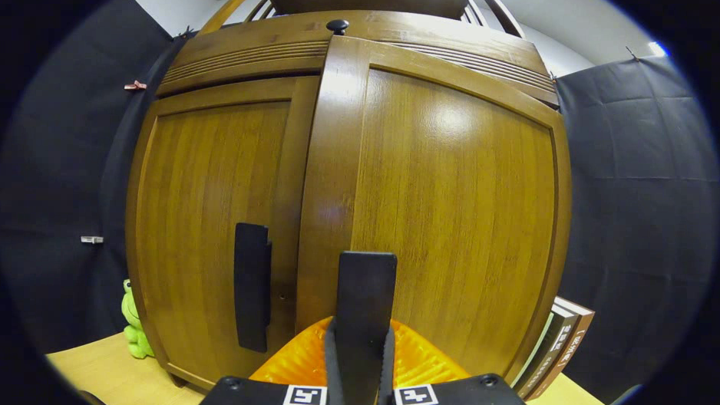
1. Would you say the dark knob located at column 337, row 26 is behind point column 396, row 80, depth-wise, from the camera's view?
yes
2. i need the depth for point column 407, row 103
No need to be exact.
Estimated at 18 centimeters.
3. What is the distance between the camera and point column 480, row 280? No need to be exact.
It's 19 centimeters away.
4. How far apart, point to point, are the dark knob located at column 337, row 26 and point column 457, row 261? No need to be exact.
Around 32 centimeters.
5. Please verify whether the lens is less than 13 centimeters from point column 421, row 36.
no
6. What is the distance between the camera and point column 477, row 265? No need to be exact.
Depth: 19 centimeters.
